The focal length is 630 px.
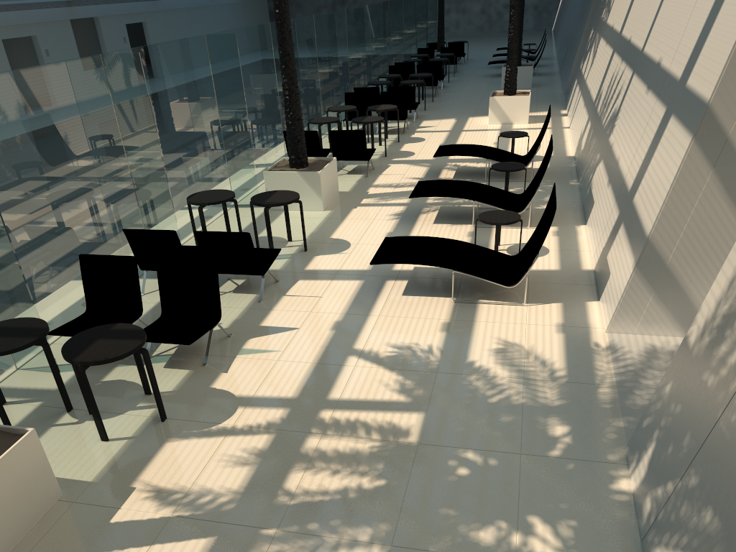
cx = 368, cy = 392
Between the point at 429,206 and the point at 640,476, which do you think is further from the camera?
the point at 429,206

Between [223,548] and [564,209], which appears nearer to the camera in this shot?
[223,548]

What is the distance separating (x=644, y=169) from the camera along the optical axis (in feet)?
22.2

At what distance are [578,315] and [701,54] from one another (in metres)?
2.64

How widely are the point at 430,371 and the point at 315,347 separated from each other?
1301 mm

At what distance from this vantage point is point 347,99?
16057 mm

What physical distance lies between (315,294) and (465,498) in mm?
3980

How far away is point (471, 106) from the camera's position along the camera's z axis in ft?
60.5

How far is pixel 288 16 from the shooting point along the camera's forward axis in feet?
31.4

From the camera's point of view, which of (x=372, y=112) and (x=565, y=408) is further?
(x=372, y=112)

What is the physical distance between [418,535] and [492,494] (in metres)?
0.68

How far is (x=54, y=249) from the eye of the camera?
22.7ft

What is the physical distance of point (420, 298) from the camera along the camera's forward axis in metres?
7.49

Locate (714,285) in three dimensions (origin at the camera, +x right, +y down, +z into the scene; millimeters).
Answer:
(2265, -700, 4102)

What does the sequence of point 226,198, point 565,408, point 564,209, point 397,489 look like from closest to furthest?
point 397,489 < point 565,408 < point 226,198 < point 564,209

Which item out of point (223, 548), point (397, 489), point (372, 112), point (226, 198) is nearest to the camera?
point (223, 548)

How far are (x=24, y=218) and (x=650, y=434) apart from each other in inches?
247

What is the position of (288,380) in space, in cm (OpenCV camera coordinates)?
(-77, -12, 608)

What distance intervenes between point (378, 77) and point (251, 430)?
1724 centimetres

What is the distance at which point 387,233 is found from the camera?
9470 mm

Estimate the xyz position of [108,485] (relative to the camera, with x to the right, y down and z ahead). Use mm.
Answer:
(-2035, 728, 4908)

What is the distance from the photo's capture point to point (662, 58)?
7.35 metres

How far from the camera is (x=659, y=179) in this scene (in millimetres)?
6079
